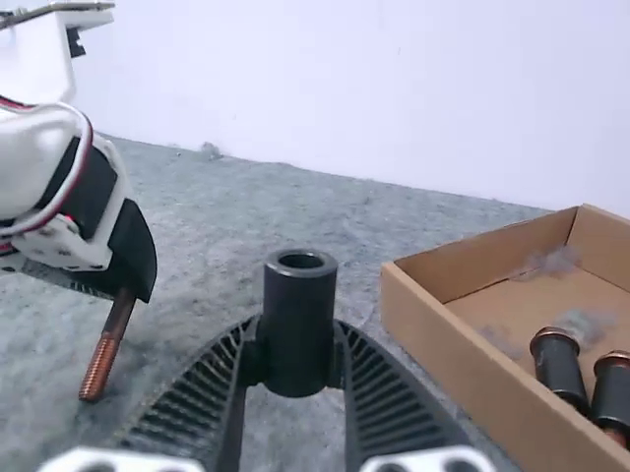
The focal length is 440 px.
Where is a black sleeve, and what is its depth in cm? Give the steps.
Location: (297, 319)
Edge pixels: (292, 396), (298, 249)
Apparent size = √((298 − 292)² + (396 − 249)²) = 147 px
True size ≈ 4.0 cm
Depth = focal length × true size / apparent size = 440 × 4.0 / 147 = 12.0 cm
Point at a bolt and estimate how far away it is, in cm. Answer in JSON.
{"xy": [106, 346], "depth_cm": 20.1}
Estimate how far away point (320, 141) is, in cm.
45.9
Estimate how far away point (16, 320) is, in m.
0.26
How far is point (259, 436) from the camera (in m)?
0.19
